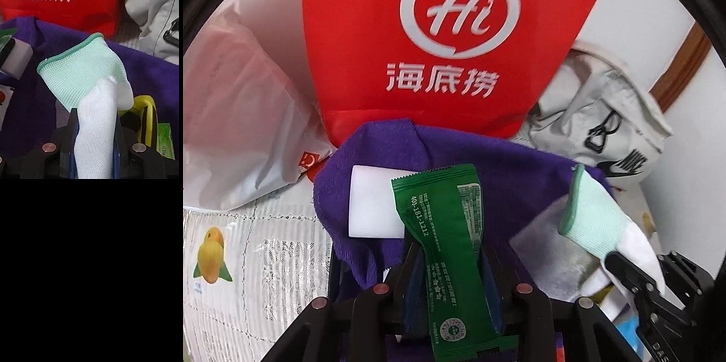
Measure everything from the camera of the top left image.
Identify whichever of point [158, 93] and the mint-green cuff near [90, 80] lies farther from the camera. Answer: point [158, 93]
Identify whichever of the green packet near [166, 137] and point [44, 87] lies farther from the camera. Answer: point [44, 87]
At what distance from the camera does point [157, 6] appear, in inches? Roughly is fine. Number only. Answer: 8
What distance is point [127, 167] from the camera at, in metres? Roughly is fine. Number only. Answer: 0.07
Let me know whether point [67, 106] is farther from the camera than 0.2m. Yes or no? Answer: no
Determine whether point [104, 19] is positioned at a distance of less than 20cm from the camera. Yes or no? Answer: no
